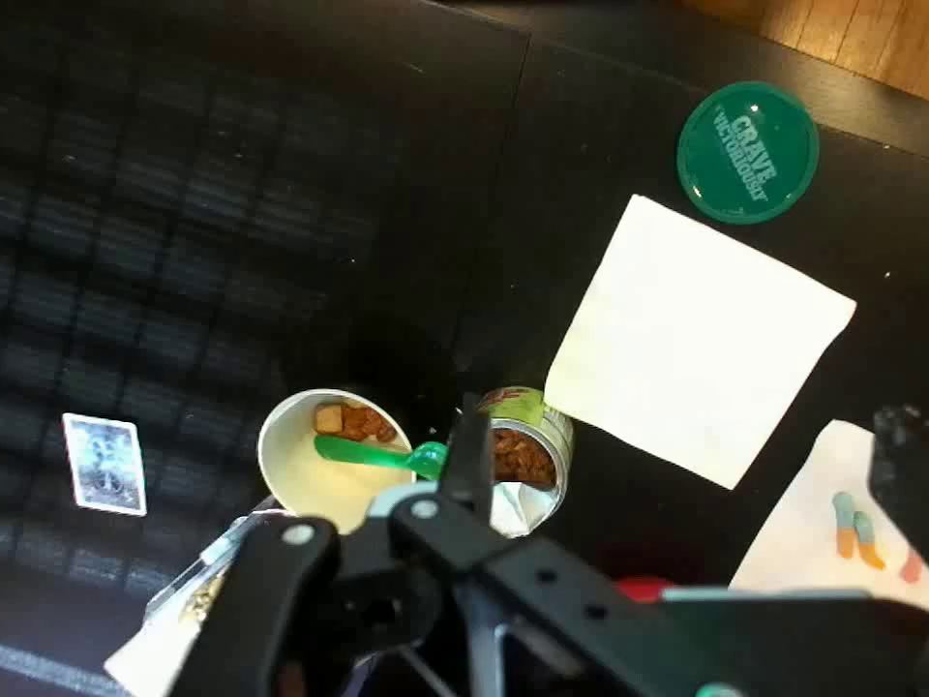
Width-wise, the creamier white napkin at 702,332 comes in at 17 cm.
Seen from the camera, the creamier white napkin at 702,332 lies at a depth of 50 cm.
